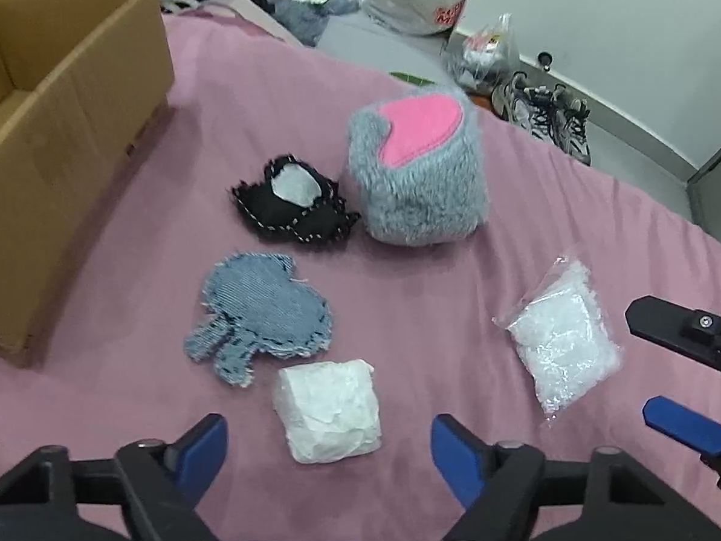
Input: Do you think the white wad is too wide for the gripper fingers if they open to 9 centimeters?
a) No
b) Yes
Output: a)
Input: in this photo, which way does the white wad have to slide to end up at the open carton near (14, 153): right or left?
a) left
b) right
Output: a)
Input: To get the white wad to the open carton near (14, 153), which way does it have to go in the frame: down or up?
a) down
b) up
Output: b)
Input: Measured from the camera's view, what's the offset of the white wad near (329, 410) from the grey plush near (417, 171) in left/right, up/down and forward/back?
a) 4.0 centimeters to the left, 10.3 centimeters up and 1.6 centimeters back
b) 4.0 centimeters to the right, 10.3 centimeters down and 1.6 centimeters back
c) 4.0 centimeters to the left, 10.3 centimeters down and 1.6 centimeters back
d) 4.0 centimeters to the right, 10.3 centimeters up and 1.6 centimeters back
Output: c)
